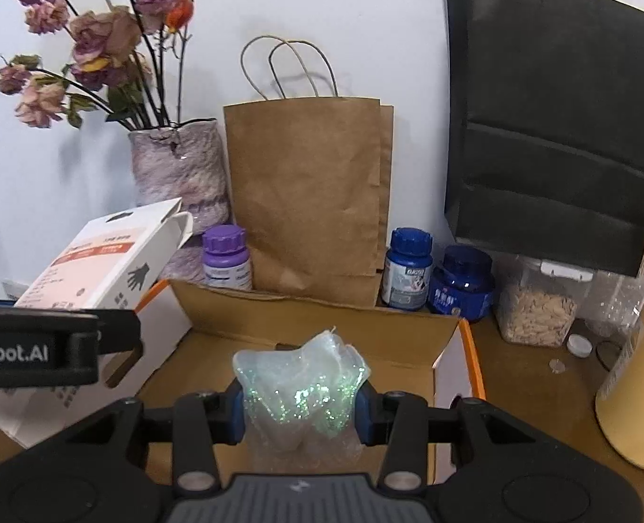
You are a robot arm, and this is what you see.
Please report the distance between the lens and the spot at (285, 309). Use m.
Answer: 0.355 m
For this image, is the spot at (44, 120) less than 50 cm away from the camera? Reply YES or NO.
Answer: YES
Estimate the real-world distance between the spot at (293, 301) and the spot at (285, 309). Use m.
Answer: 0.014 m
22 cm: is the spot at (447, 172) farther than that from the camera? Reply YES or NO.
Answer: YES
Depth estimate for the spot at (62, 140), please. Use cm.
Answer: 54.2 cm
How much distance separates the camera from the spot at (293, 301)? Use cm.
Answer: 34.9 cm
